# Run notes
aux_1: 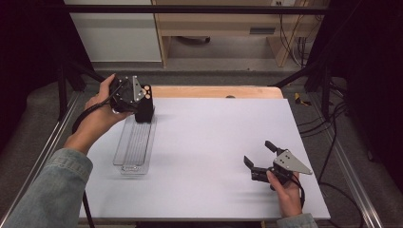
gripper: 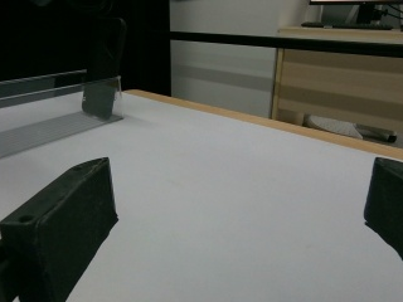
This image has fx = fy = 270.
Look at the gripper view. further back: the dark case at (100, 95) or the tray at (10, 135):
the dark case
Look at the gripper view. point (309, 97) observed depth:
1409 millimetres
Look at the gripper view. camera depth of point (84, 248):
77 millimetres
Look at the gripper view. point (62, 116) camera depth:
402 millimetres
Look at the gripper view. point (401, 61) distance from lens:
1109 millimetres
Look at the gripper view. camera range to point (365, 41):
1130 millimetres
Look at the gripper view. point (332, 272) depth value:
192 millimetres
